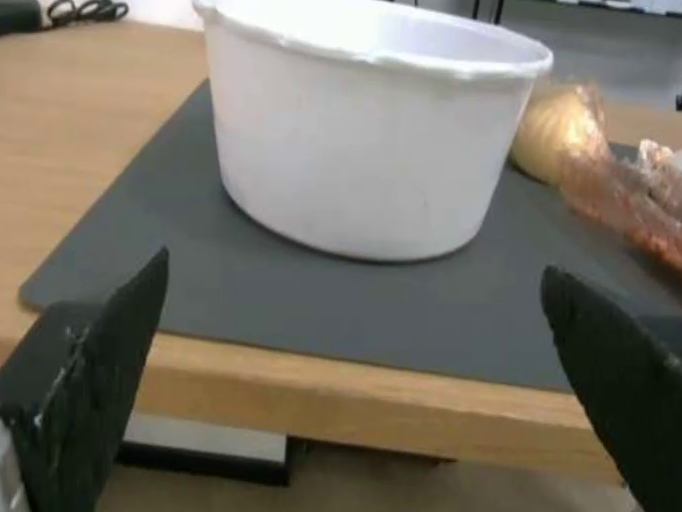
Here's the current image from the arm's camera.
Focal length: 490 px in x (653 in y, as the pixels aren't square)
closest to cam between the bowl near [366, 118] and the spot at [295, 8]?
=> bowl near [366, 118]
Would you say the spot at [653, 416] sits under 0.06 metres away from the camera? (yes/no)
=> no
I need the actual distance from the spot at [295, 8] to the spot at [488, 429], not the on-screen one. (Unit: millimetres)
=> 302
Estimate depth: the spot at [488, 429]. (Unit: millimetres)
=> 231
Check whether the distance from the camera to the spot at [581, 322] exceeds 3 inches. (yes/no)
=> yes
